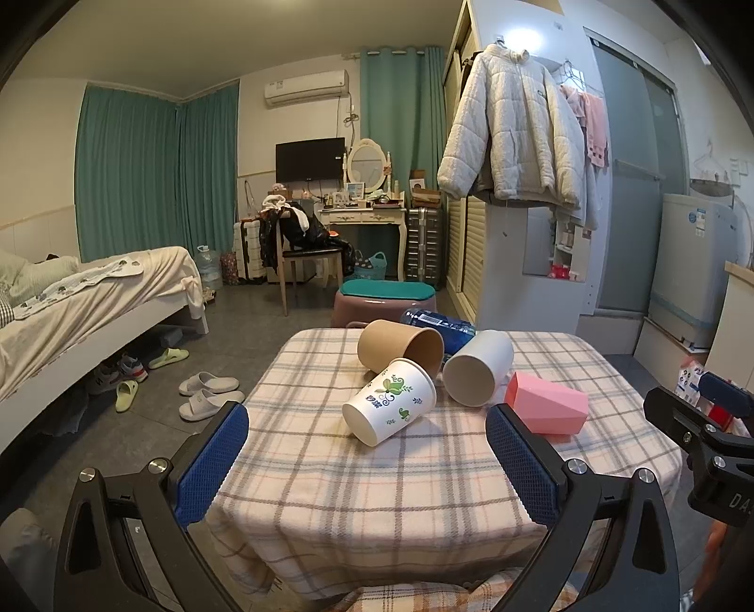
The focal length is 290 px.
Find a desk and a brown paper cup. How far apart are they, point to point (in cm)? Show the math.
Desk: pixel (366, 499), depth: about 22.0 cm
Brown paper cup: pixel (400, 345), depth: about 33.3 cm
Difference across the image: about 13.4 cm
Depth difference = 33.3 - 22.0 = 11.3 cm
Total distance = sqrt(difference across the image^2 + depth difference^2) = sqrt(13.4^2 + 11.3^2) = 17.5 cm
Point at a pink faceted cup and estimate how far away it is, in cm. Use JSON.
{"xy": [546, 409], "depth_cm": 25.3}
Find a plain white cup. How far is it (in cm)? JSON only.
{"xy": [477, 367], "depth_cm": 31.1}
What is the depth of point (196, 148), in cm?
266.5
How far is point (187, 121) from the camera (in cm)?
250.8
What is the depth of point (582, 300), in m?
1.23
